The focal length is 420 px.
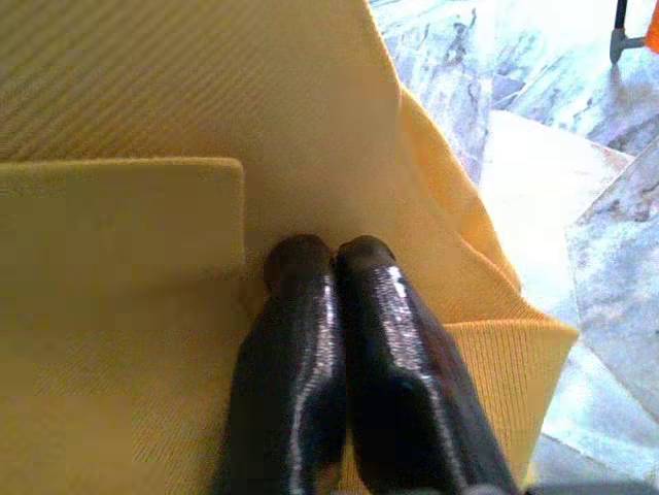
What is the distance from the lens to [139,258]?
0.074 meters

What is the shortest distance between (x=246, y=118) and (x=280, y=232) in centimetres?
2.6

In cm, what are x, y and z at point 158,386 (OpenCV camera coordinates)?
(-3.4, 2.8, 8.1)

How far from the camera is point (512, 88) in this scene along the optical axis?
0.979 meters

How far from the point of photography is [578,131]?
0.841 metres

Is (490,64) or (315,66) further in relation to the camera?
(490,64)

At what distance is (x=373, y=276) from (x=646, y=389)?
0.715 metres

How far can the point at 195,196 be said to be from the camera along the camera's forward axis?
7.6cm

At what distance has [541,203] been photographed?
0.801m

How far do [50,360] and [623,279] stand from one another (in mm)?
799

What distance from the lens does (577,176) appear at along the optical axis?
79.4 centimetres

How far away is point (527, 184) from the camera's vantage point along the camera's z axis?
2.743 ft

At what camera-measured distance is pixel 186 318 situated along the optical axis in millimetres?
83

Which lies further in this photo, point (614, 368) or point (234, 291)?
point (614, 368)

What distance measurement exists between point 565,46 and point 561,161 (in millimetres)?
335

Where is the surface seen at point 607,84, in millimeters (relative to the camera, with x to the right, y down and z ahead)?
(578, -331, 862)

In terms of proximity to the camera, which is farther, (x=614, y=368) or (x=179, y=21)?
(x=614, y=368)
